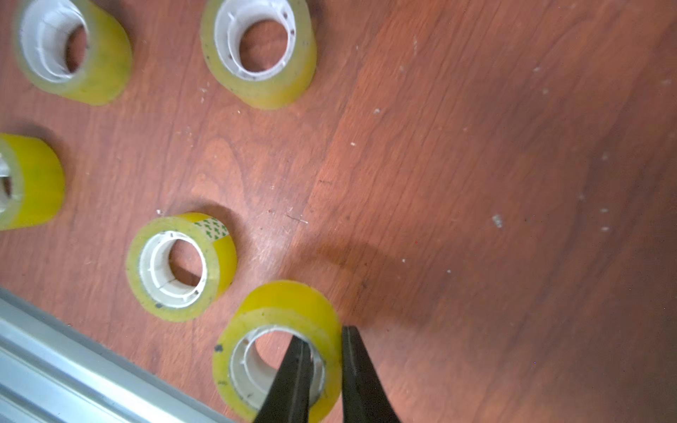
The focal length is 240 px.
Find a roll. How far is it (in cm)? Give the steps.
Pixel: (177, 301)
Endpoints: (173, 216), (191, 319)
Apparent span = √((191 - 173)² + (319 - 216)²) = 105 px
Physical span ≈ 4.6 cm
Depth = focal length · physical span / apparent span = 240 · 4.6 / 105 = 10.5 cm
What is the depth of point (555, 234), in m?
0.110
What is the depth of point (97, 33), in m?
0.109
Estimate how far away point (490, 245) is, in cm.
11.3
